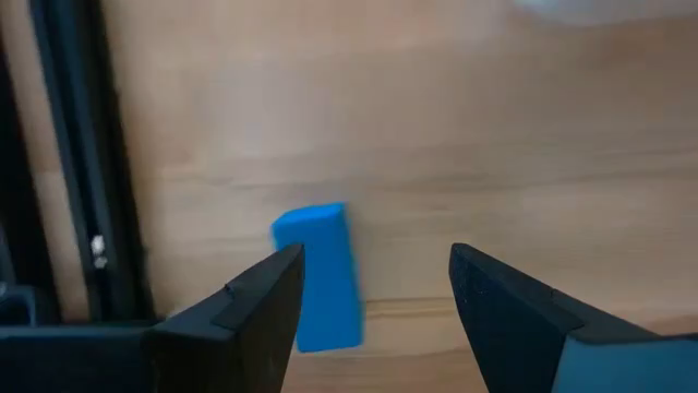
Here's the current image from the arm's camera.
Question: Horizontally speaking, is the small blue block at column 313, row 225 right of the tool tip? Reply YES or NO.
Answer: NO

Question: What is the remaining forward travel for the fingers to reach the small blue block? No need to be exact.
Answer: 53 mm ahead.

